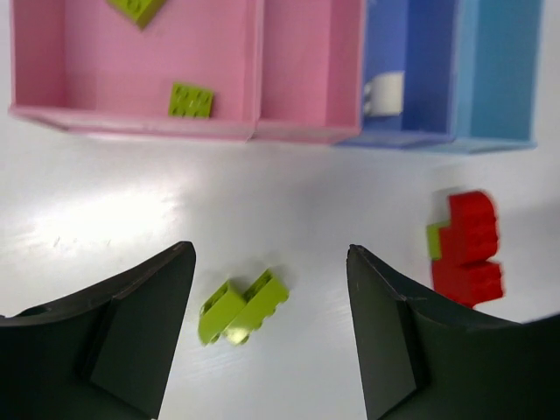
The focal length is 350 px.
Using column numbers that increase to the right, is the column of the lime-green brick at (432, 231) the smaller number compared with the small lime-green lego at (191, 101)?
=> No
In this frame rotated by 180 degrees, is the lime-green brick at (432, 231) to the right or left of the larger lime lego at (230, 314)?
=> Left
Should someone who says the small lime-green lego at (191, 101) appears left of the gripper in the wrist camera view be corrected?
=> No
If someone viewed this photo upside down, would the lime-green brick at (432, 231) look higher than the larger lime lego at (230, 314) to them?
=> No
